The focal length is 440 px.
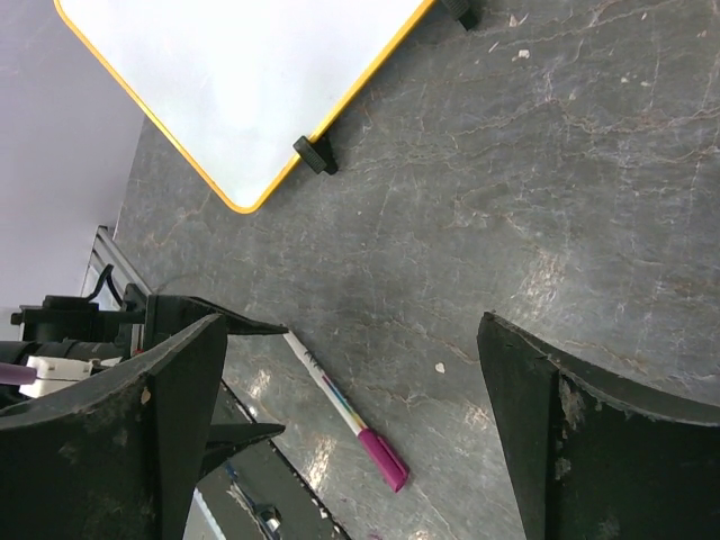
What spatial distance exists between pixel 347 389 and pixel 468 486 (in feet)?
0.371

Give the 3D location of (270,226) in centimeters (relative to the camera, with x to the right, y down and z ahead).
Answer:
(-8.5, -4.3, 42.8)

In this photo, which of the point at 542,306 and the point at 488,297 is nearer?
the point at 542,306

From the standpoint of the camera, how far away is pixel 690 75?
0.210m

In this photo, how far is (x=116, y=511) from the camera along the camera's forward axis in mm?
77

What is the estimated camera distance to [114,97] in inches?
28.14

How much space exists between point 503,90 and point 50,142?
2.337 feet

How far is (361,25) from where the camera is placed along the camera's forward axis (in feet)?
1.017

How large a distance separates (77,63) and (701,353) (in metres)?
0.830

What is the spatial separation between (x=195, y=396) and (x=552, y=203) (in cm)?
21.6

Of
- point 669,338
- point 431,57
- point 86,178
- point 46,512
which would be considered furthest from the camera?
point 86,178

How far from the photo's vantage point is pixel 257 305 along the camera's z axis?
431 millimetres

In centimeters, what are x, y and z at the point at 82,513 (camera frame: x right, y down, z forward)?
(-4.3, 3.8, 6.8)

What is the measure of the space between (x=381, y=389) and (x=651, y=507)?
0.846ft

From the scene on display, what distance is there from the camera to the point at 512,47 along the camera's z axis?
0.901ft

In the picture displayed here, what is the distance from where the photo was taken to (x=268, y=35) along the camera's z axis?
0.341 metres

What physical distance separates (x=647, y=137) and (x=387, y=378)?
8.39 inches

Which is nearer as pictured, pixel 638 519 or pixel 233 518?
pixel 638 519

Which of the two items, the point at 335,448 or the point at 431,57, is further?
the point at 335,448

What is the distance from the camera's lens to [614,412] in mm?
73

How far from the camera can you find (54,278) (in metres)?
0.771

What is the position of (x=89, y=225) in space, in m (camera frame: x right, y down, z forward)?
(-0.476, -0.080, 0.772)

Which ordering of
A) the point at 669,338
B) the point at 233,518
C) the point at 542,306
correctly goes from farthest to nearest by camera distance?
the point at 233,518
the point at 542,306
the point at 669,338
